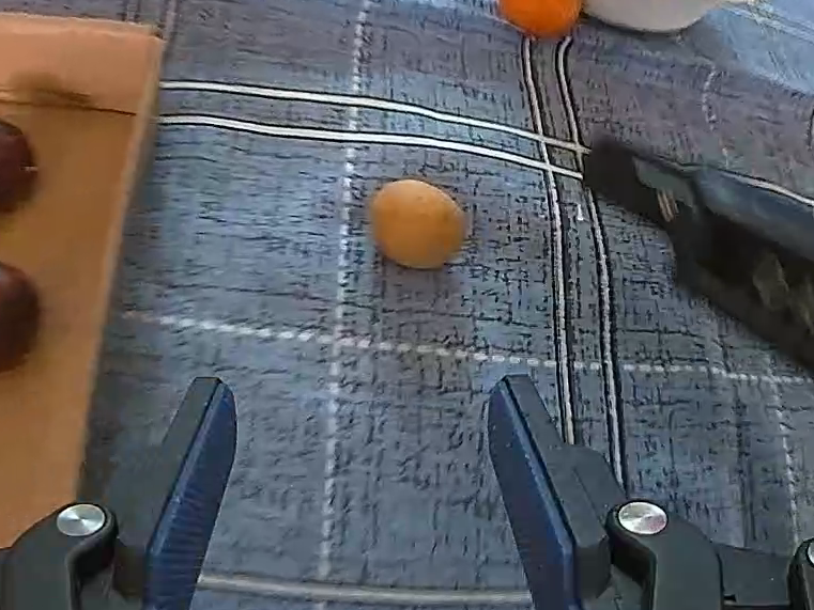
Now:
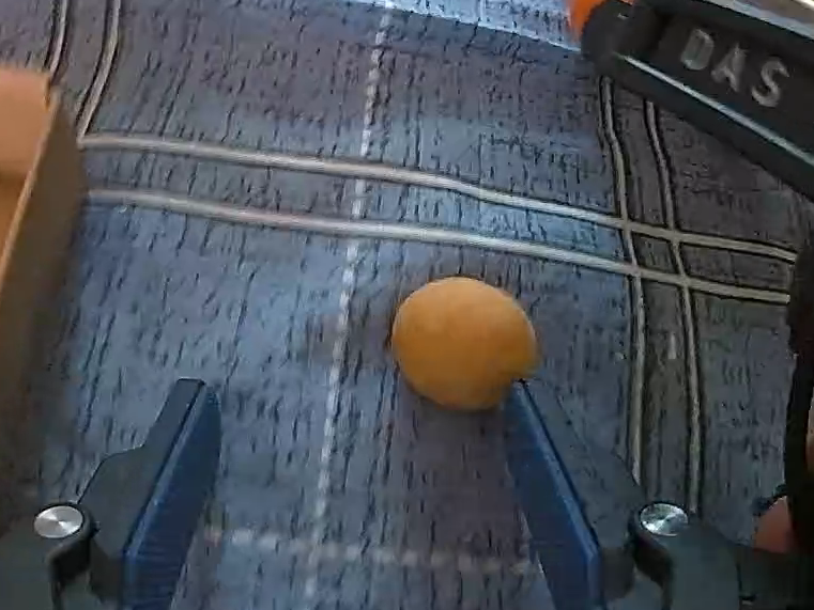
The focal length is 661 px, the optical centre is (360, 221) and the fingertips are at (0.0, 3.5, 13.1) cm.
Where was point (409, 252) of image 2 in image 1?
[390, 151]
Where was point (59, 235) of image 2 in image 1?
[151, 140]
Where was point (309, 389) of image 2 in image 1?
[328, 237]
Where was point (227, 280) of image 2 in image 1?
[266, 171]
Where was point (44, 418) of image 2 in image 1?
[144, 263]
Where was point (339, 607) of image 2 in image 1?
[356, 381]
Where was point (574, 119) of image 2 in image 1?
[502, 70]
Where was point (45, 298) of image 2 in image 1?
[145, 178]
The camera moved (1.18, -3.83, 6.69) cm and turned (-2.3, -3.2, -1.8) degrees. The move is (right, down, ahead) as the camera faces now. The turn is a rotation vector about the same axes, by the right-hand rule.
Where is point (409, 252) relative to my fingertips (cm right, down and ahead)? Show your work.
Same point in image 1: (390, 151)
Lens distortion: small
Without the rotation = (390, 151) rotated by (2.3, 3.2, 1.8) degrees = (430, 125)
Shift in y = 125 - 252 = -127 px
Pixels from centre = 125 - 221 = -96 px
Depth = (focal length · move down - pixels from centre · move ahead) / shift = (661 · (-3.83) - (-96) · 6.69) / (-127) = (-2531.63 - (-642.24)) / (-127) = -1889.39 / (-127) = 14.9 cm
Right of the camera = (x - centre x) · depth / focal length = (409 - 360) · 14.9 / 661 = 1.1 cm
Down from the camera = (y - centre y) · depth / focal length = (252 - 221) · 14.9 / 661 = 0.7 cm
From the fingertips = (right, down, depth) - fingertips = (1.1, 0.7, 14.9) - (0.0, 3.5, 13.1) = (1.1, -2.8, 1.8) cm
If I closed now, would that point be between the fingertips? no
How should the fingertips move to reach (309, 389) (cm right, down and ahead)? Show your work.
Same point in image 1: (328, 237)
Lens distortion: small
Without the rotation = (328, 237) rotated by (2.3, 3.2, 1.8) degrees = (365, 210)
Shift in y = 210 - 389 = -179 px
Pixels from centre = 210 - 221 = -11 px
Depth = (focal length · move down - pixels from centre · move ahead) / shift = (661 · (-3.83) - (-11) · 6.69) / (-179) = (-2531.63 - (-73.59)) / (-179) = -2458.04 / (-179) = 13.7 cm
Right of the camera = (x - centre x) · depth / focal length = (309 - 360) · 13.7 / 661 = -1.1 cm
Down from the camera = (y - centre y) · depth / focal length = (389 - 221) · 13.7 / 661 = 3.5 cm
From the fingertips = (right, down, depth) - fingertips = (-1.1, 3.5, 13.7) - (0.0, 3.5, 13.1) = (-1.1, 0.0, 0.6) cm
If I closed now, would that point be between the fingertips? maybe
